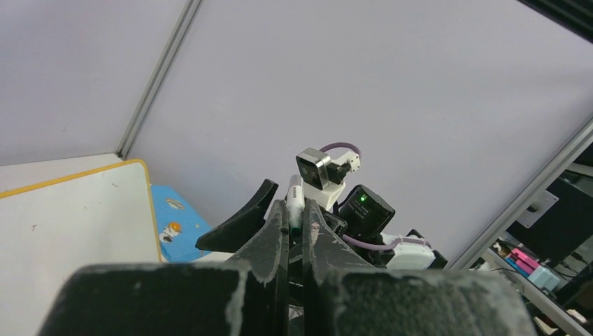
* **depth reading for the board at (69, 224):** 40.2 centimetres
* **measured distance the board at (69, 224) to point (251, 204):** 25.2 centimetres
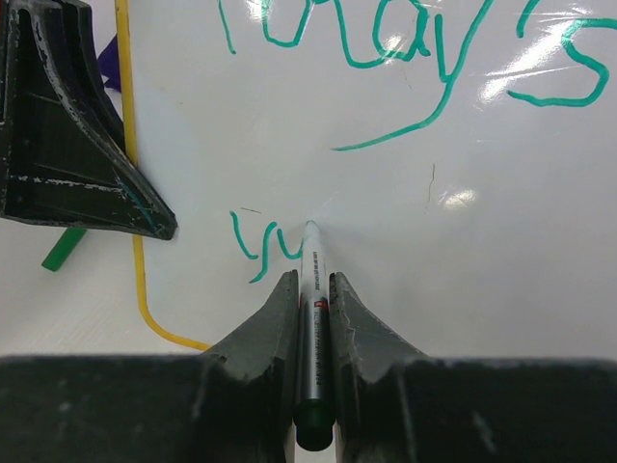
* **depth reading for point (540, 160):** 18.2 centimetres
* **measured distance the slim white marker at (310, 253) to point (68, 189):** 12.8 centimetres
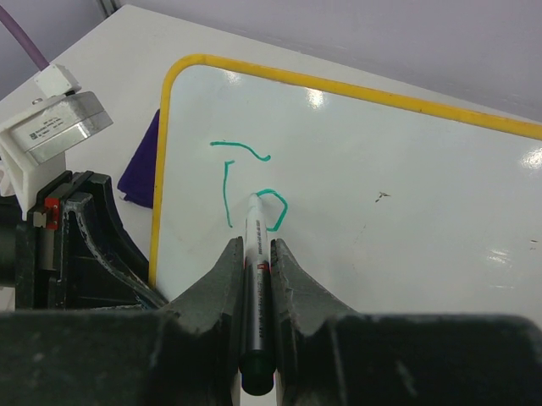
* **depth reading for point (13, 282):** 22.0 centimetres
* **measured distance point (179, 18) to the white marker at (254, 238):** 65.6 centimetres
